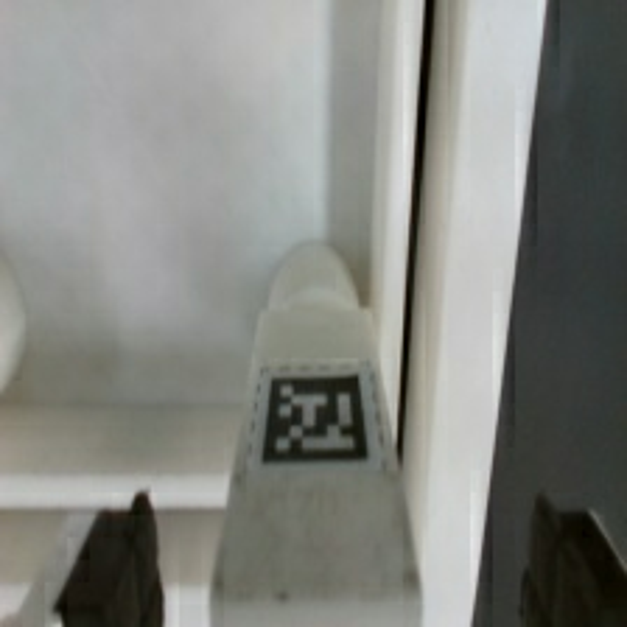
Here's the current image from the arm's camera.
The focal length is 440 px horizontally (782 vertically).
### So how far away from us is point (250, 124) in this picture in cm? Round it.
14 centimeters

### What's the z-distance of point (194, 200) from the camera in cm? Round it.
15 centimeters

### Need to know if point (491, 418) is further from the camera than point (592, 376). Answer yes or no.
no

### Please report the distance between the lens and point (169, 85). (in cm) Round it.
14 centimeters

